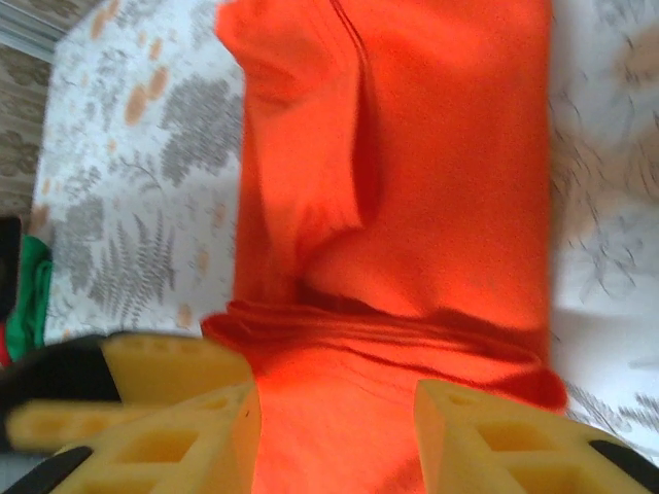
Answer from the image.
true distance the orange cloth @ [412, 155] to the spot at pixel [636, 384] ... 11.2 cm
true distance the spot at pixel [218, 295] to the spot at pixel [145, 379] ... 10.1 cm
true distance the spot at pixel [458, 19] to the spot at pixel [590, 53] ... 5.2 cm
true distance the spot at pixel [293, 348] to the spot at pixel [229, 464] ... 10.9 cm
